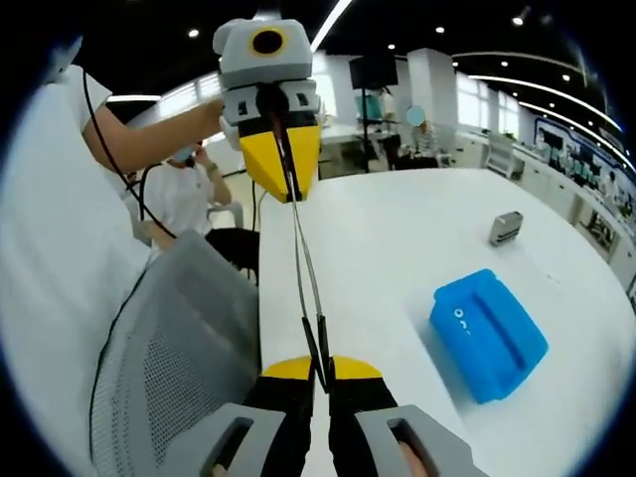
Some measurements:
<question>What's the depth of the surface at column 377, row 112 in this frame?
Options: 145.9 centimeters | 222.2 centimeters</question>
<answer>145.9 centimeters</answer>
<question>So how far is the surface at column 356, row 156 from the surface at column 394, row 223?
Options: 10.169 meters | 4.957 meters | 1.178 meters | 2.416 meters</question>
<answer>2.416 meters</answer>
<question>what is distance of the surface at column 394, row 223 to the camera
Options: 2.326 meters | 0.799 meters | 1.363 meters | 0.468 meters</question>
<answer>0.468 meters</answer>
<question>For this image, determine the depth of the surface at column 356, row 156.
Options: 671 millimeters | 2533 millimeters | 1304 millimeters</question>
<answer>2533 millimeters</answer>
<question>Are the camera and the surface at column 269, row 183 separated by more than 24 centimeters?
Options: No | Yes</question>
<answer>No</answer>
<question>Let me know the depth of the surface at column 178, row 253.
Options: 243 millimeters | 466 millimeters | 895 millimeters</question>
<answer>243 millimeters</answer>
